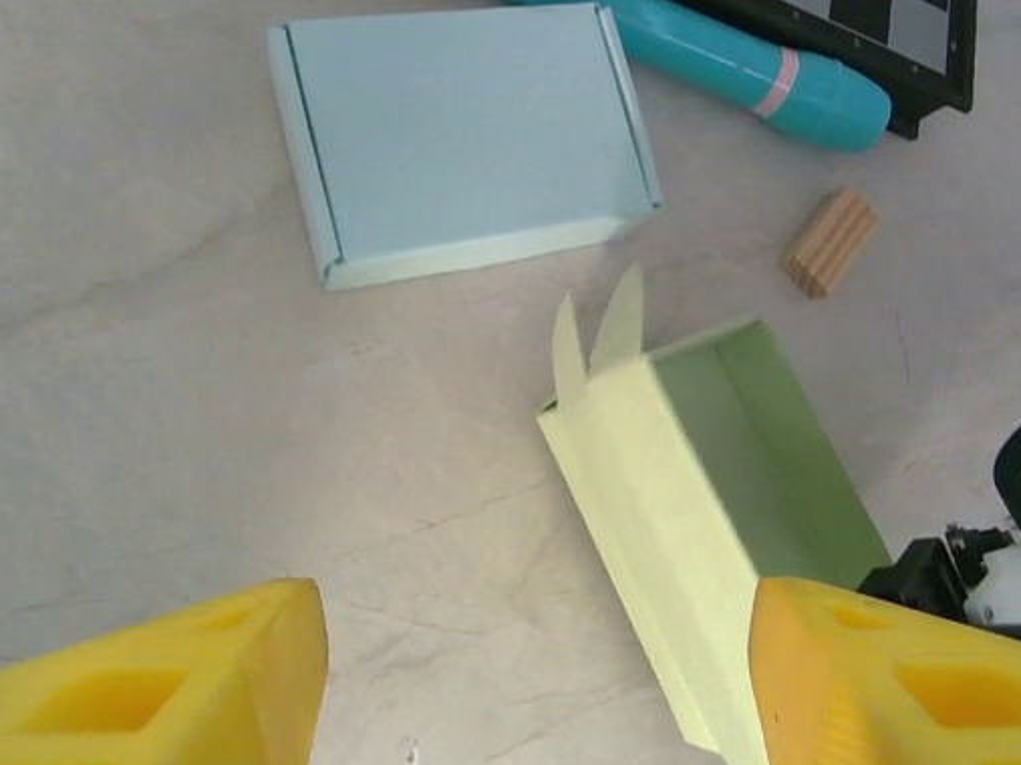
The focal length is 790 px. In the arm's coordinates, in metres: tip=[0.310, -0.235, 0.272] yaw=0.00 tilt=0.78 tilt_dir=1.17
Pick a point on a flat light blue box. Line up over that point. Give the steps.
Flat light blue box: pixel (464, 137)
Spot straight below the gripper: (311, 554)
Error right in the image ≈ 0.047 m
Error up in the image ≈ 0.169 m
Image right, in the arm's axes = (cos(yaw), sin(yaw)) = (cos(0.00), sin(0.00)) = (1.000, 0.000)
Image up, in the arm's axes = (-sin(yaw), cos(yaw)) = (0.000, 1.000)
Move = error right * image right + error up * image up = 0.047 * (1.000, 0.000) + 0.169 * (0.000, 1.000) = (0.047, 0.169) m
New position = tip + move = (0.310, -0.235) + (0.047, 0.169) = (0.357, -0.066) m
Length of the move = sqrt(0.047^2 + 0.169^2) = 0.175 m
Lined up already (within 0.02 m)? 0.175 >= 0.02, so no
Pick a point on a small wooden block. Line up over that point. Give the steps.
Small wooden block: pixel (832, 238)
Spot straight below the gripper: (311, 554)
Error right in the image ≈ 0.258 m
Error up in the image ≈ 0.159 m
Image right, in the arm's axes = (cos(yaw), sin(yaw)) = (cos(0.00), sin(0.00)) = (1.000, 0.000)
Image up, in the arm's axes = (-sin(yaw), cos(yaw)) = (0.000, 1.000)
Move = error right * image right + error up * image up = 0.258 * (1.000, 0.000) + 0.159 * (0.000, 1.000) = (0.258, 0.159) m
New position = tip + move = (0.310, -0.235) + (0.258, 0.159) = (0.568, -0.076) m
Length of the move = sqrt(0.258^2 + 0.159^2) = 0.303 m
Lined up already (within 0.02 m)? 0.303 >= 0.02, so no
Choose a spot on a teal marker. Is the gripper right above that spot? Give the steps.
Teal marker: pixel (683, 19)
Spot straight below the gripper: (311, 554)
Error right in the image ≈ 0.158 m
Error up in the image ≈ 0.255 m
Image right, in the arm's axes = (cos(yaw), sin(yaw)) = (cos(0.00), sin(0.00)) = (1.000, 0.000)
Image up, in the arm's axes = (-sin(yaw), cos(yaw)) = (0.000, 1.000)
Move = error right * image right + error up * image up = 0.158 * (1.000, 0.000) + 0.255 * (0.000, 1.000) = (0.158, 0.255) m
New position = tip + move = (0.310, -0.235) + (0.158, 0.255) = (0.468, 0.020) m
Length of the move = sqrt(0.158^2 + 0.255^2) = 0.300 m
Lined up (within 0.02 m)? 0.300 >= 0.02, so no
